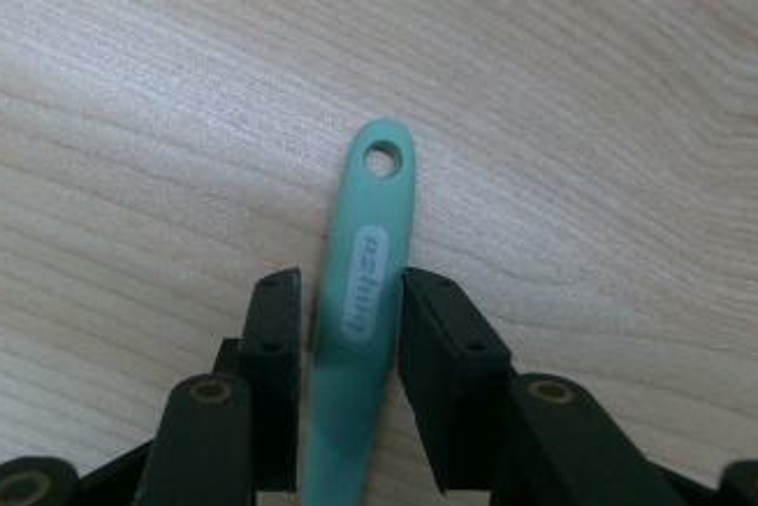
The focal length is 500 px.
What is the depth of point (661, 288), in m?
0.115
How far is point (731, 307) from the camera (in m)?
0.115
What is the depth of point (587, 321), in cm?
11.6
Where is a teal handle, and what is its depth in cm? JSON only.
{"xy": [374, 212], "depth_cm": 9.0}
